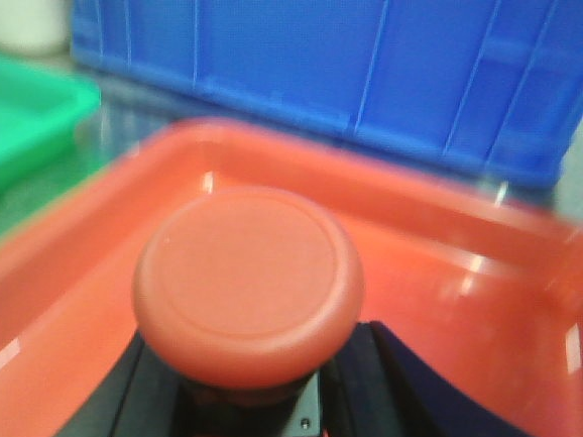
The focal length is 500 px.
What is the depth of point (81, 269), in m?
0.230
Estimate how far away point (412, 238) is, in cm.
27.4
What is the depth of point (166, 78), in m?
0.407
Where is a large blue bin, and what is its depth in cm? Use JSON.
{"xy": [465, 85], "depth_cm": 31.7}
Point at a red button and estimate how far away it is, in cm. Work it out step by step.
Pixel: (250, 277)
Opposite edges: (134, 288), (362, 288)
Apparent size = 362 − 134 = 228 px
Real size ≈ 3.6 cm
Depth = focal length × real size / apparent size = 500 × 3.6 / 228 = 7.9 cm
